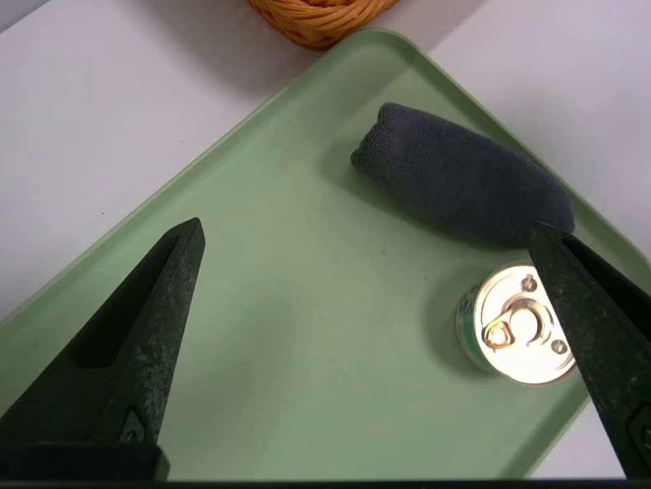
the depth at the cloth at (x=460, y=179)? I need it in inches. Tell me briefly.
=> About 9.3 inches from the camera.
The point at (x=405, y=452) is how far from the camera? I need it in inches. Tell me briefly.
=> Roughly 9.8 inches from the viewpoint.
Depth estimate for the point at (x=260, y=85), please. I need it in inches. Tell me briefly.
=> It's about 11.8 inches away.
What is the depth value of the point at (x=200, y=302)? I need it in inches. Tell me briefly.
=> Somewhere near 10.3 inches.
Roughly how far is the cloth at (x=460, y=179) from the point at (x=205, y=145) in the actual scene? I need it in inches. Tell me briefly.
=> I'd say 6.4 inches.
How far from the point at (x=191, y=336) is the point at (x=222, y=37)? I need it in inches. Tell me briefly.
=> Roughly 8.1 inches in a straight line.
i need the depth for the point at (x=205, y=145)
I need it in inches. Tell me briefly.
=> That's 11.3 inches.
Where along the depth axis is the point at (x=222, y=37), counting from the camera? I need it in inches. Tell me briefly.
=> Roughly 12.1 inches.
